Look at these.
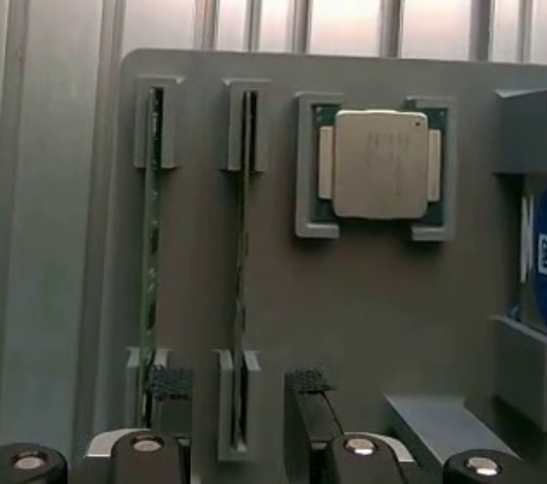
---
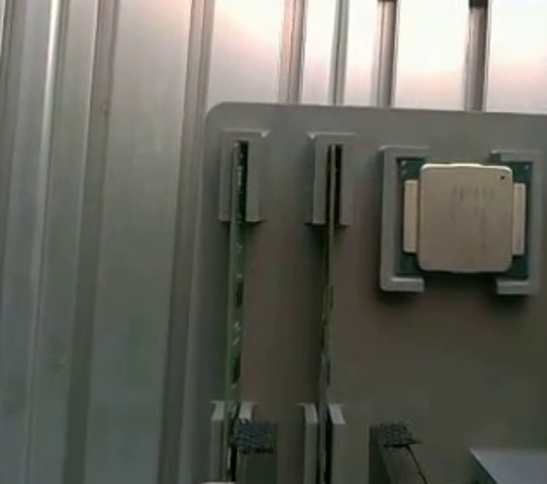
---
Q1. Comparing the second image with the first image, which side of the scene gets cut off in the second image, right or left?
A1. right

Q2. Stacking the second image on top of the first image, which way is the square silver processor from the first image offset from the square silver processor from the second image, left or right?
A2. left

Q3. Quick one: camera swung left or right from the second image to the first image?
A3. right

